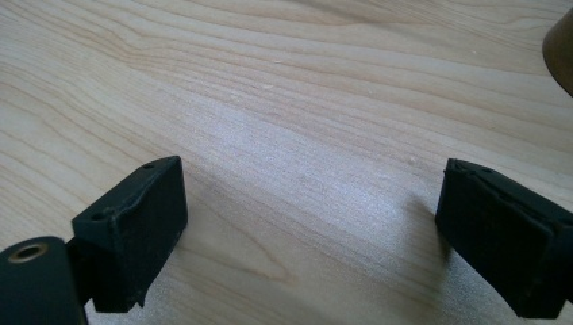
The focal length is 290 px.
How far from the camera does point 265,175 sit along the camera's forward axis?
0.349 feet

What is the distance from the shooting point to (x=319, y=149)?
0.111 m

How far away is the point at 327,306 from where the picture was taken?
0.087m

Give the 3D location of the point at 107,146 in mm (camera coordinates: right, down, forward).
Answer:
(-68, -6, 112)

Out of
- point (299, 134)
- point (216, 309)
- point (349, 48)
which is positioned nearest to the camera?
point (216, 309)

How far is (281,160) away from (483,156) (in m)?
0.076

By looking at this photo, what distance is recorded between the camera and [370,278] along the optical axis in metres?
0.091

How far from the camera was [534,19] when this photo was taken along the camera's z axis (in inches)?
5.64

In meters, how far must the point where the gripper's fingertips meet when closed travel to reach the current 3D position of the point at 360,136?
0.026

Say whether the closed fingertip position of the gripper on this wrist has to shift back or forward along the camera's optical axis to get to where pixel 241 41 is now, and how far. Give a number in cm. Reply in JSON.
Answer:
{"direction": "forward", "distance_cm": 2.4}

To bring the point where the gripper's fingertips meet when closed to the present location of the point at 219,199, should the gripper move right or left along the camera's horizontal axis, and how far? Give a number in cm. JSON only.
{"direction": "left", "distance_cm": 3.2}

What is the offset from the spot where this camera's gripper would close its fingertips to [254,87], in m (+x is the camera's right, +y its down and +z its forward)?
(-0.022, -0.038, 0.012)

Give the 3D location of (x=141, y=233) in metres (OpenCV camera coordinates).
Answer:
(-0.032, 0.016, 0.065)

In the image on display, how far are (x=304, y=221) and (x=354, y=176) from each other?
0.081ft

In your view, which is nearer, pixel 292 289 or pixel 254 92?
pixel 292 289

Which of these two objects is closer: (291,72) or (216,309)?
(216,309)

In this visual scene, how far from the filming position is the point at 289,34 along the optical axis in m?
0.139

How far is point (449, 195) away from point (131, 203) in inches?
3.22

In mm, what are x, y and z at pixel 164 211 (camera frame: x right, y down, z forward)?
(-31, 13, 75)

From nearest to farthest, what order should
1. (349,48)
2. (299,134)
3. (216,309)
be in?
(216,309)
(299,134)
(349,48)

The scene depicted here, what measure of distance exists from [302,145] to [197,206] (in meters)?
0.044

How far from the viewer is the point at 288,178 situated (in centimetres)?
10.6

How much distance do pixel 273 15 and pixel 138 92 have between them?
74mm

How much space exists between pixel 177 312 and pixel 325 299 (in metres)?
0.044

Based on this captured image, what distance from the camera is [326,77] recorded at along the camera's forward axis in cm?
12.7

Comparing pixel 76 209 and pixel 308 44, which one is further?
pixel 308 44

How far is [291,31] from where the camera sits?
13.9cm
